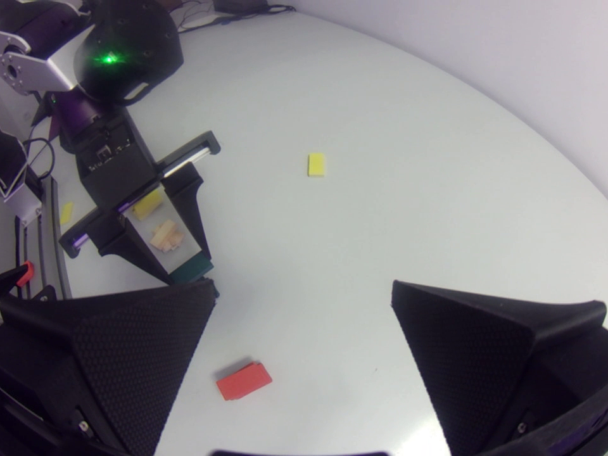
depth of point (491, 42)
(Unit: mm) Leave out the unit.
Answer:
436
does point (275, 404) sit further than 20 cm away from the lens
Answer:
Yes
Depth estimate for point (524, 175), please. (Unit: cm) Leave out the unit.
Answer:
38.7
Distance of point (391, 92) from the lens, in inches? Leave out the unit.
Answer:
20.0
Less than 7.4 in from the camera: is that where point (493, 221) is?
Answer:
No
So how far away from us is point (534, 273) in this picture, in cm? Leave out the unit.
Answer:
29.5
